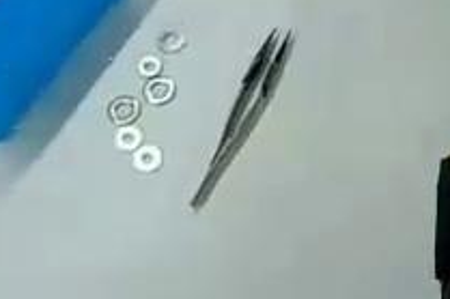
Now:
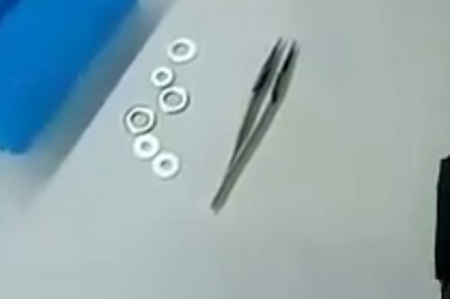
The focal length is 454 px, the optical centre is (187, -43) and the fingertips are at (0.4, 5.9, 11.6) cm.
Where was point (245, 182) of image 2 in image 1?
[230, 177]
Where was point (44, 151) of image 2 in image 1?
[25, 139]
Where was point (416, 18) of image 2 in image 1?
[415, 13]
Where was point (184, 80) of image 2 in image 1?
[171, 71]
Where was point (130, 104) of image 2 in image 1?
[115, 94]
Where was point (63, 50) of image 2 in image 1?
[47, 36]
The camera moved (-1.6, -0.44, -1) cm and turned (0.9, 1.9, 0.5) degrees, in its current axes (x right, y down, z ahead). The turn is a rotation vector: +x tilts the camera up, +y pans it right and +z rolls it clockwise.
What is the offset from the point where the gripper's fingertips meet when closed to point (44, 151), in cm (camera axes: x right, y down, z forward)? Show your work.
In image 1: (25, 139)
Lens distortion: significant, but it mostly cancels in the depth
With the camera's turn undone = (25, 139) rotated by (-0.9, -1.9, -0.5) degrees = (8, 151)
Disparity in x = 8 - 44 = -36 px
Pixels from centre = 8 - 187 = -179 px
Depth = (focal length · move right - pixels from centre · move ahead) / disparity = (454 · (-1.6) - (-179) · (-1)) / (-36) = (-726.4 - 179) / (-36) = -905.4 / (-36) = 25.1 cm
Right of the camera ≈ -8.8 cm
Down from the camera ≈ 11.9 cm
From the fingertips = (right, down, depth) - fingertips = (-8.8, 11.9, 25.1) - (0.4, 5.9, 11.6) = (-9.2, 6.0, 13.5) cm
Would the fingertips close on that exact spot? no
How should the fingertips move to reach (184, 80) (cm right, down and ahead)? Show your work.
In image 1: (171, 71)
Lens distortion: small
With the camera's turn undone = (171, 71) rotated by (-0.9, -1.9, -0.5) degrees = (157, 79)
Disparity in x = 157 - 184 = -27 px
Pixels from centre = 157 - 187 = -30 px
Depth = (focal length · move right - pixels from centre · move ahead) / disparity = (454 · (-1.6) - (-30) · (-1)) / (-27) = (-726.4 - 30) / (-27) = -756.4 / (-27) = 28.0 cm
Right of the camera ≈ -0.2 cm
Down from the camera ≈ 7.8 cm
From the fingertips = (right, down, depth) - fingertips = (-0.2, 7.8, 28.0) - (0.4, 5.9, 11.6) = (-0.6, 1.9, 16.4) cm
Would the fingertips close on that exact spot? no
